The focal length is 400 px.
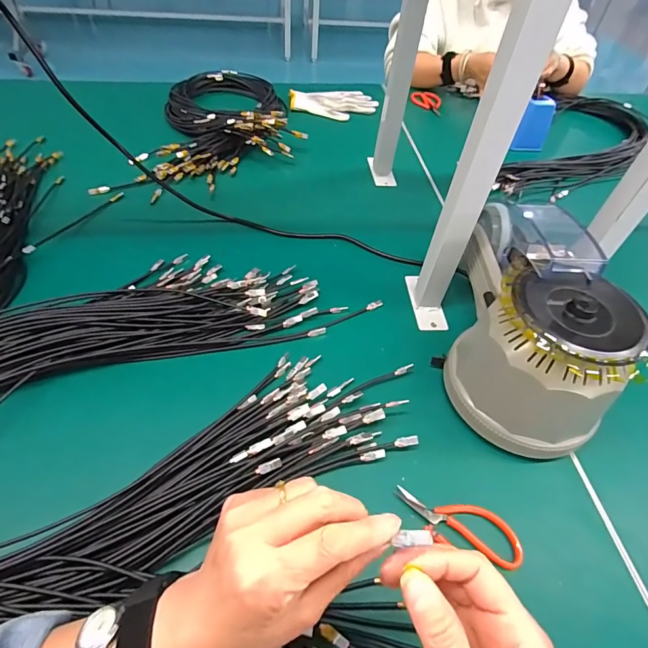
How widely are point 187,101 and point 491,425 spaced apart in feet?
2.89

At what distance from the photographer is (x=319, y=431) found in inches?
15.76

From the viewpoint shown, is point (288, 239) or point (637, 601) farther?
point (288, 239)

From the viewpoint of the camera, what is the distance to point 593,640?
1.077 ft

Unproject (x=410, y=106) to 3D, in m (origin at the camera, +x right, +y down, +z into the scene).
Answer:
(0.214, -0.536, 0.989)

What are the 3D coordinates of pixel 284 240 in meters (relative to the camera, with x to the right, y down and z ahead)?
(-0.061, -0.128, 0.616)

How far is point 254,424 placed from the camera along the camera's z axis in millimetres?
400

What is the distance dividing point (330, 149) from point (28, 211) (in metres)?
0.52

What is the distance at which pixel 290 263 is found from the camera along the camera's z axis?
58.0cm

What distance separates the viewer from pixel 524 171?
0.78 meters

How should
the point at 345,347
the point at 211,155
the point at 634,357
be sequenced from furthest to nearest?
1. the point at 211,155
2. the point at 345,347
3. the point at 634,357

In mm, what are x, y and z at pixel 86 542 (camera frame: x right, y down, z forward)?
(-193, 177, 326)

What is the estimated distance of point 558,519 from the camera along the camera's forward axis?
0.38 metres

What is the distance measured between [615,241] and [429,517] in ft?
1.23

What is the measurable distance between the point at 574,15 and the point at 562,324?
1125mm

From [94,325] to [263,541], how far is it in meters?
0.38

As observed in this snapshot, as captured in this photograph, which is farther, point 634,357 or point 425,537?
point 634,357

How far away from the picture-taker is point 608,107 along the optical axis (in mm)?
1028

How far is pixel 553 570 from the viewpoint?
356 mm

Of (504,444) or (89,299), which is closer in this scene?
(504,444)

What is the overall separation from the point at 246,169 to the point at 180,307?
0.36 metres

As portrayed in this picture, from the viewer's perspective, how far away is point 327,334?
50.1 cm

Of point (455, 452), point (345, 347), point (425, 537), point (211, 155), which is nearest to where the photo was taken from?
point (425, 537)
